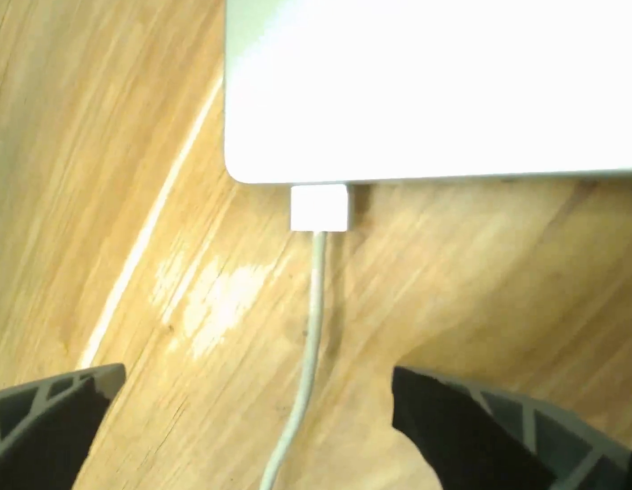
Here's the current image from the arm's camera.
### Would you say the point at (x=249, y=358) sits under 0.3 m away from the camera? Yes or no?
yes

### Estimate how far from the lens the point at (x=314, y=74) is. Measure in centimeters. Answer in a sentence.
The point at (x=314, y=74) lies at roughly 11.1 cm from the camera.

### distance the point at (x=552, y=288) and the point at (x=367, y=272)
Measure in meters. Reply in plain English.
Straight-line distance, the point at (x=552, y=288) to the point at (x=367, y=272): 0.046 m.

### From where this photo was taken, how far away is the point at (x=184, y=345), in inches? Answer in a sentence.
The camera sees the point at (x=184, y=345) at a depth of 6.1 in.

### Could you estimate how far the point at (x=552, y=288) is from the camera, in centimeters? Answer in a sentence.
The point at (x=552, y=288) is at a depth of 10.5 cm.

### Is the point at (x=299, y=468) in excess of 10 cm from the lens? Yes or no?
yes

